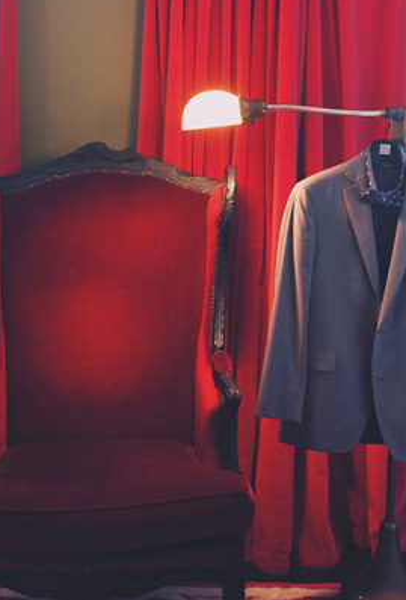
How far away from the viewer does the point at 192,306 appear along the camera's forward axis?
7.43ft

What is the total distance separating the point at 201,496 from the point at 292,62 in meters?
1.35

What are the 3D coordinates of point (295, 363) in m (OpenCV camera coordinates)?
(0.24, 0.17, 2.05)

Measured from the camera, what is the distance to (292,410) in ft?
6.69

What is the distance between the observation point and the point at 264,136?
2450 mm

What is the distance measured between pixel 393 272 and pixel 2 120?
1328 millimetres

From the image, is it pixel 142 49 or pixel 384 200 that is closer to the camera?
pixel 384 200

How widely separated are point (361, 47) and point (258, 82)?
1.18 ft

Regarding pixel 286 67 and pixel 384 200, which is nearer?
pixel 384 200

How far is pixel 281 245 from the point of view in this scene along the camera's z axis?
82.4 inches

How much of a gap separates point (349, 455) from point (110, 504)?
1.12 m

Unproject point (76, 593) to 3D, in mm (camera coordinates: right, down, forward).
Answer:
(-282, 650, 1785)

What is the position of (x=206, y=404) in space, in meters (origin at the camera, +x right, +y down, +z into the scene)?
(0.01, 0.27, 2.03)

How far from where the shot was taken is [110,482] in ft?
5.88

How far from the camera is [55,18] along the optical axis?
2541mm

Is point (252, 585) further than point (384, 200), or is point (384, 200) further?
point (252, 585)

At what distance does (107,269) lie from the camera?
2.26m

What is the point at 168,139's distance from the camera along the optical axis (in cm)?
243

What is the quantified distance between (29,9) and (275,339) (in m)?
1.42

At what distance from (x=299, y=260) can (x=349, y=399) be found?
0.39 m

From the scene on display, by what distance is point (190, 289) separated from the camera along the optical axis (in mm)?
2265
